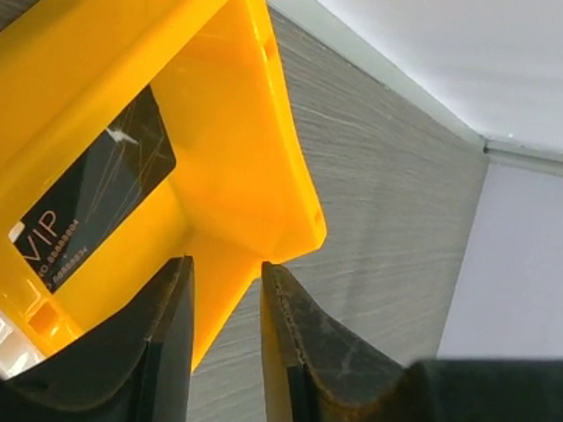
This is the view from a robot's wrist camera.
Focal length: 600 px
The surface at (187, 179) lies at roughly 273 mm from the camera.
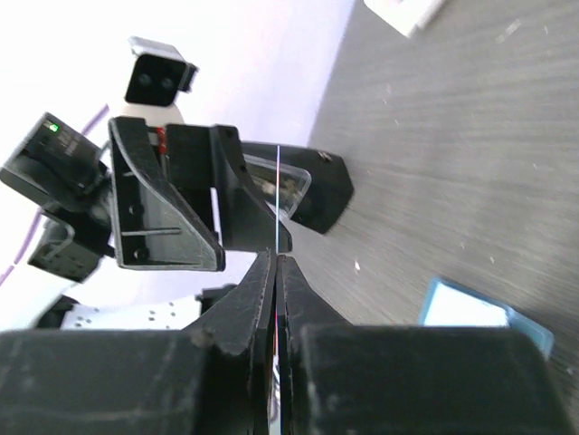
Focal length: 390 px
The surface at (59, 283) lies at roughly 397 mm from the camera.
